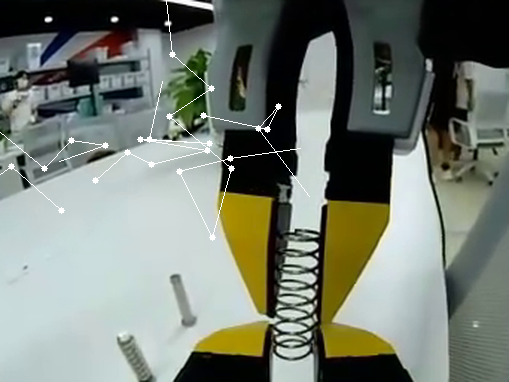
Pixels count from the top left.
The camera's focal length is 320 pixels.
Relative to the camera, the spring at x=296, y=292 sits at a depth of 11 cm.
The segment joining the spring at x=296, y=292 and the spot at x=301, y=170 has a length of 66 cm.
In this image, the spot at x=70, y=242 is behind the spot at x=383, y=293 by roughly 19 cm.
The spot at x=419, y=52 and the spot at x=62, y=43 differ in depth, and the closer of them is the spot at x=419, y=52.
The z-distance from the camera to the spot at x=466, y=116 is 239 cm.
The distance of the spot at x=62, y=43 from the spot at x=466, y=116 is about 651 cm.
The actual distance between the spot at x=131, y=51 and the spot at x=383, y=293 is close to 695 cm.
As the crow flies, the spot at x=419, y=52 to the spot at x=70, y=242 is 59 cm.
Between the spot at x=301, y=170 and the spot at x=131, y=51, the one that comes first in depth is the spot at x=301, y=170.
